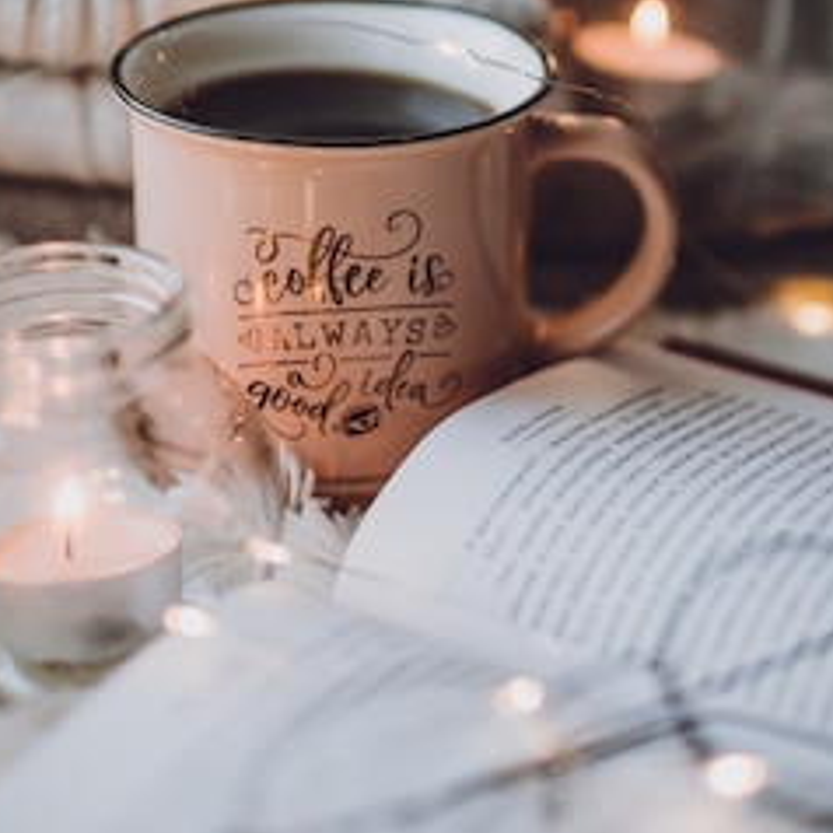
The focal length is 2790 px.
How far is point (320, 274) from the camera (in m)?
0.542
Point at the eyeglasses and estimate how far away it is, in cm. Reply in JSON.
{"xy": [544, 785], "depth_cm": 47.5}
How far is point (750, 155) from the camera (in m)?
0.687
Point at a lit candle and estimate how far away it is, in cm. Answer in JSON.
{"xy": [82, 579], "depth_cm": 50.8}
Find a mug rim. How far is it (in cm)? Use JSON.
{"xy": [337, 8], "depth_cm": 59.1}
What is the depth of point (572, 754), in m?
0.482
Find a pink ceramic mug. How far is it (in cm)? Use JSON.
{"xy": [365, 208], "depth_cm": 53.7}
